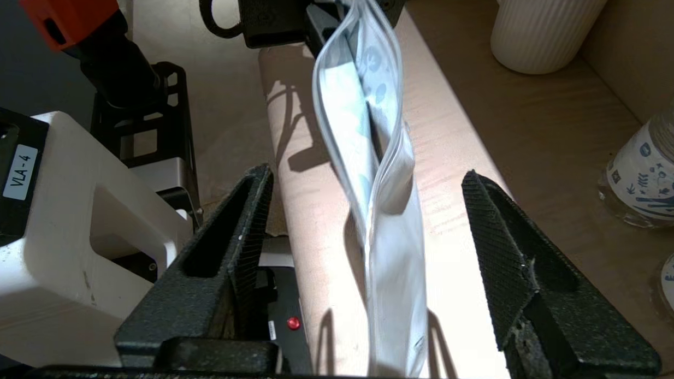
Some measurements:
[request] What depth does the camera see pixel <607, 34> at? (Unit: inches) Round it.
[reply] 14in
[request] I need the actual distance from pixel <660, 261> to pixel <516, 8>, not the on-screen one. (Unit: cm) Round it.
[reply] 26cm
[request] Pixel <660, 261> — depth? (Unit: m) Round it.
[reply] 0.27m
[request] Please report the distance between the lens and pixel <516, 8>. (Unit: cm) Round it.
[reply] 34cm
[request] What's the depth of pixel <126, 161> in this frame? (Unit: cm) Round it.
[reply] 52cm
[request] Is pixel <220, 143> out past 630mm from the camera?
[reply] Yes
